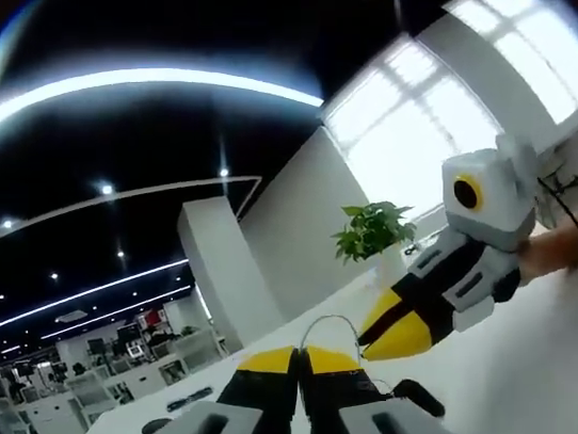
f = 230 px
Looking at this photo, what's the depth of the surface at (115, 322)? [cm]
Maybe 333.1 cm.
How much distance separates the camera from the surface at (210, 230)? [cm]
It's 262.7 cm away.
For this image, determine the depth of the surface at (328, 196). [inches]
That's 99.6 in.
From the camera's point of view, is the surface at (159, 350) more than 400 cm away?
No.
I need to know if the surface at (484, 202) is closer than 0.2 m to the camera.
Yes.
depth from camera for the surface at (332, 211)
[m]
Somewhere near 2.511 m.
